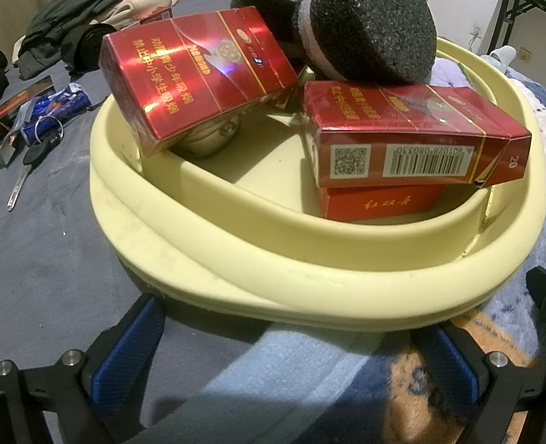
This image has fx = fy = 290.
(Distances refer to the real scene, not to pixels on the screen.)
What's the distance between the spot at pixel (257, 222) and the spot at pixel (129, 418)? I'd say 9.2 centimeters.
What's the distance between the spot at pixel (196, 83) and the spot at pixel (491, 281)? I'd say 13.0 centimeters.
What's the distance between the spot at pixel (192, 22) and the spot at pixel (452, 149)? I'd say 12.4 centimeters.
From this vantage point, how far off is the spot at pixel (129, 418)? Roughly 7.9 centimeters from the viewpoint.
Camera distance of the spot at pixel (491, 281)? Roughly 6.7 centimeters.
